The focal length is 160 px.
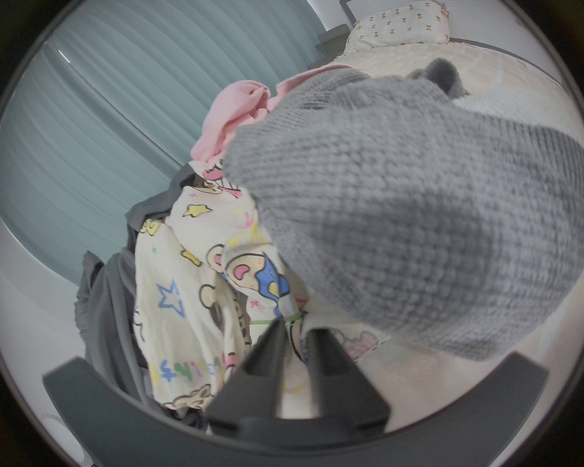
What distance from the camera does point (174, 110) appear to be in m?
0.70

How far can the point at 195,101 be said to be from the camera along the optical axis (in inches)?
28.93

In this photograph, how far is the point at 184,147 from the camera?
86.4 cm

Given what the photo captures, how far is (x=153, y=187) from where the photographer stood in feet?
2.88
